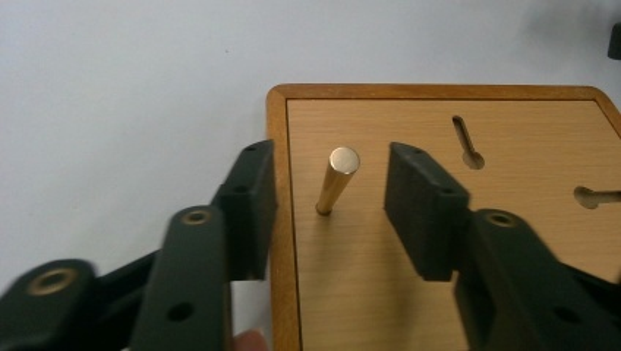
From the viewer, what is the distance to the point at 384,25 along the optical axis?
0.20m

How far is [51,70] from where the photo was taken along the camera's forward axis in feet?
0.54

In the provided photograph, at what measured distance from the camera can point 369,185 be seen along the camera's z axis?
12.2 centimetres

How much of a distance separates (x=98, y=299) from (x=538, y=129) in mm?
173

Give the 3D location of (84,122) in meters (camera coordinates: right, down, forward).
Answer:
(-0.108, -0.026, 0.150)

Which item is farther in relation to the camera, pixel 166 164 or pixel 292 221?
pixel 166 164

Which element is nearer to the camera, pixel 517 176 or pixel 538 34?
pixel 517 176

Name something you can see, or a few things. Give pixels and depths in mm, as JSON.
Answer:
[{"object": "short brass peg", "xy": [337, 179], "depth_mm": 81}, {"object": "board", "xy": [366, 293], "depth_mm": 103}]

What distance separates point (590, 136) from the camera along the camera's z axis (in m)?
0.14

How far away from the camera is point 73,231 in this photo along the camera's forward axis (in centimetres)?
12.7

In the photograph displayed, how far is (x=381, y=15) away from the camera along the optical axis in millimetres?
209

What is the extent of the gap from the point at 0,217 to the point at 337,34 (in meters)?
0.19

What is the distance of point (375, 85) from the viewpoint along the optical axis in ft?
0.48

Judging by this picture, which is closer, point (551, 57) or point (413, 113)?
point (413, 113)

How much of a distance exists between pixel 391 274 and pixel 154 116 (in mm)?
130

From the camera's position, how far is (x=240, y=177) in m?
0.08

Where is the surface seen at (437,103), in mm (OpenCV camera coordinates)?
(58, -34, 146)

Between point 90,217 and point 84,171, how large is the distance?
0.88 inches
